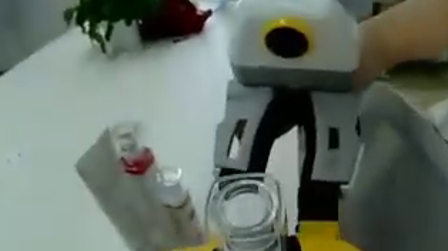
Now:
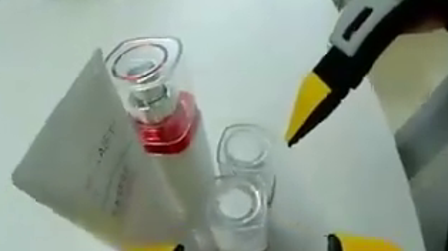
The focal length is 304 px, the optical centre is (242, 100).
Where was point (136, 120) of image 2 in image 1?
[125, 157]
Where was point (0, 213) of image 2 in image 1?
[37, 210]
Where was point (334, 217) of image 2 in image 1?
hidden
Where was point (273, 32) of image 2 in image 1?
hidden
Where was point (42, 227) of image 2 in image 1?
[65, 220]
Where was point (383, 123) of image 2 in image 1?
[296, 180]
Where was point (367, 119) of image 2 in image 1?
[286, 176]
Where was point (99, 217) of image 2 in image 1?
[102, 188]
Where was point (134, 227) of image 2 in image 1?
[116, 200]
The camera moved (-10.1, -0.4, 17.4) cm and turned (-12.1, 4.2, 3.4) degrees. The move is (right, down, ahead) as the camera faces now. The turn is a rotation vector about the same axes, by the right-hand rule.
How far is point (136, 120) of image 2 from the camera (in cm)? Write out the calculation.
Match in image 1: (125, 157)
Lens distortion: too large to triangulate
Depth ≈ 14.7 cm
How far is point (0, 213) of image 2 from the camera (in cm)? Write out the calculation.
Match in image 1: (37, 210)
Lens distortion: too large to triangulate
Depth ≈ 24.7 cm
